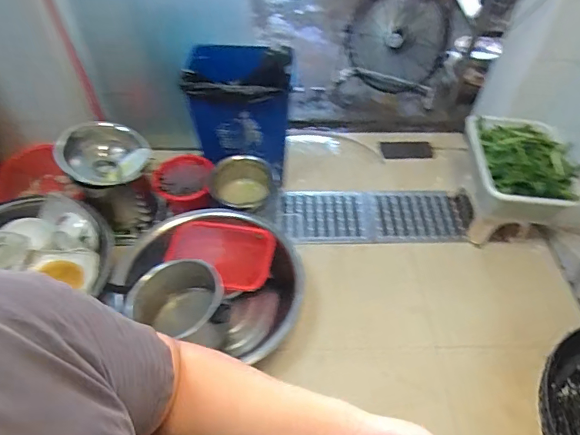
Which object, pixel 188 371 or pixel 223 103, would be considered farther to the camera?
pixel 223 103

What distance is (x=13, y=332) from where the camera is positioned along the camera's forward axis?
0.753 ft

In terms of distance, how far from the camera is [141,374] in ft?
1.117

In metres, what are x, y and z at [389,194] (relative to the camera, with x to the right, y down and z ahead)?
(0.459, -0.104, 2.004)

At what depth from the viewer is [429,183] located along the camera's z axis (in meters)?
2.111

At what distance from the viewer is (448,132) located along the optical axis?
7.836 ft

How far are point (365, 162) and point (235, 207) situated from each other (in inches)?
33.75

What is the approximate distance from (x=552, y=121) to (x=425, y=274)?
84.1cm

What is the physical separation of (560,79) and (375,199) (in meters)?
0.882

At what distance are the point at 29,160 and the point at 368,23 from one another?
1.998 metres

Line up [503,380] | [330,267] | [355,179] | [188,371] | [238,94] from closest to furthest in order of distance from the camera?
[188,371], [503,380], [238,94], [330,267], [355,179]

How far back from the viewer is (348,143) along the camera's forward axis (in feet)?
7.507

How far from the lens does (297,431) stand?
1.398 ft

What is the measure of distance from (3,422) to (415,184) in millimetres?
2100

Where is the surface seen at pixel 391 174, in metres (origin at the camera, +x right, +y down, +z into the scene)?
(0.517, -0.220, 2.207)

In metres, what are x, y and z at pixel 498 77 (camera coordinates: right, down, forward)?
(0.936, -0.632, 1.959)

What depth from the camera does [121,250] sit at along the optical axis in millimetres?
1761

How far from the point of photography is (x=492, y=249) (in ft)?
5.824

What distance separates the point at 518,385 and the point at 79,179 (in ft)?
5.481

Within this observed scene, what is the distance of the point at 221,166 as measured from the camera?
1.867 m

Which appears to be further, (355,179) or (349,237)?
(355,179)

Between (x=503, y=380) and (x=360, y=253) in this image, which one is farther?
(x=360, y=253)

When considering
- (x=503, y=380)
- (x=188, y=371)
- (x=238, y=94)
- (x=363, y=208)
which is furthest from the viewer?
(x=363, y=208)
